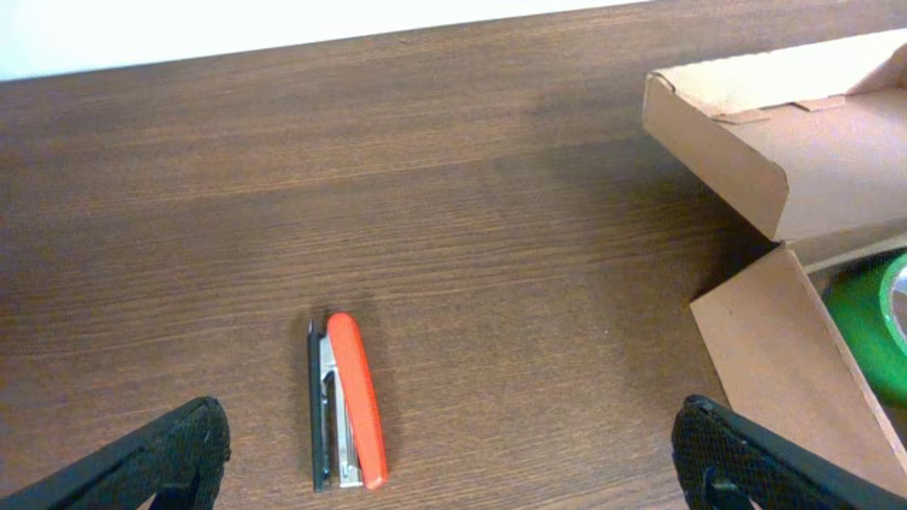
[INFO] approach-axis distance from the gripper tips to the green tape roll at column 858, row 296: 17.9 centimetres.
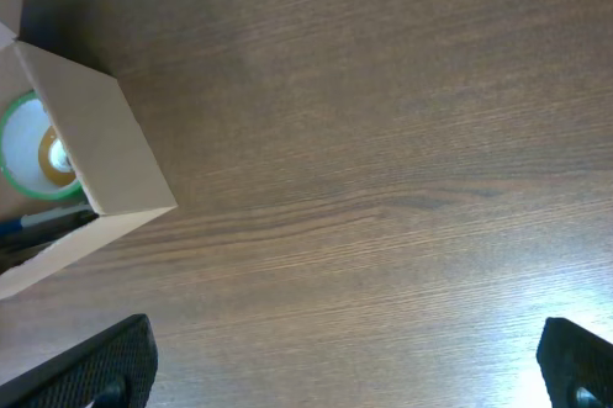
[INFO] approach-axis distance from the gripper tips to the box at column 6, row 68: 23.3 centimetres.
